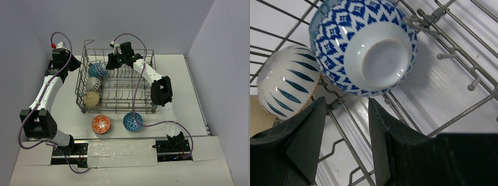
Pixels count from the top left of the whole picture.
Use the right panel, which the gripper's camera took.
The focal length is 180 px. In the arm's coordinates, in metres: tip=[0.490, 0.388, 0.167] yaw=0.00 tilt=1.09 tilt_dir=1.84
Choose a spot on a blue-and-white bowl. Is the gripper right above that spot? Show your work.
Blue-and-white bowl: at (361, 37)
Spot straight below the gripper: (392, 103)
Error right in the picture: about 0.011 m (measured in the arm's xy plane; from this camera angle, the point appears left of the landing spot)
Error up in the picture: about 0.054 m
Picture right, in the arm's axes = (cos(yaw), sin(yaw)) = (cos(0.00), sin(0.00)) = (1.000, 0.000)
Picture up, in the arm's axes = (-sin(yaw), cos(yaw)) = (0.000, 1.000)
Move = error right * picture right + error up * picture up = 0.011 * (1.000, 0.000) + 0.054 * (0.000, 1.000) = (0.011, 0.054) m
New position = tip + move = (0.490, 0.388) + (0.011, 0.054) = (0.501, 0.442) m
Distance to move = sqrt(0.011^2 + 0.054^2) = 0.055 m
Lined up (within 0.02 m)? 0.055 >= 0.02, so no
